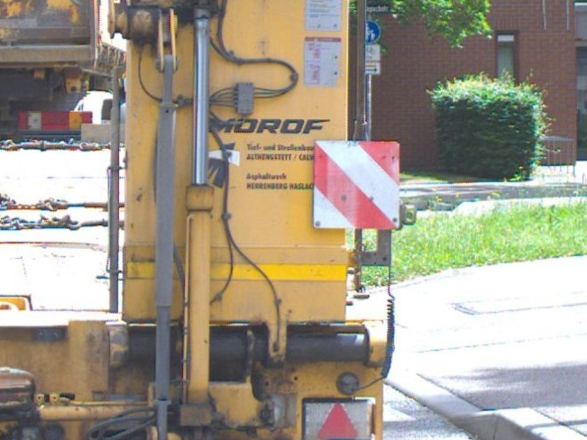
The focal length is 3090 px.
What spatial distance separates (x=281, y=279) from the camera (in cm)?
989

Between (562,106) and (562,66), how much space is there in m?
5.57

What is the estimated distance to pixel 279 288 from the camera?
9893 millimetres

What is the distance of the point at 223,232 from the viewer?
32.1ft

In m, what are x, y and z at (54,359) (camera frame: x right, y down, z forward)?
(-0.77, 0.45, 9.99)

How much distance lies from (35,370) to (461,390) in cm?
481

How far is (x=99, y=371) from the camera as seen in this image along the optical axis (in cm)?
1005

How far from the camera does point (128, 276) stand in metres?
10.7

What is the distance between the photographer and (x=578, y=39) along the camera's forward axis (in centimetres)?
6280

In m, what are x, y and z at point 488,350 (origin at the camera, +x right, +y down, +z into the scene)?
(1.01, 0.68, 16.24)

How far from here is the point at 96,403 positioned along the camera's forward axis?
1001 centimetres

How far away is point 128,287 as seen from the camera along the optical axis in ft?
34.6

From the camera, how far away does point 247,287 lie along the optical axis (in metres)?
9.94

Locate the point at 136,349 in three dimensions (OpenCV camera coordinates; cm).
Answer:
(-50, 41, 990)
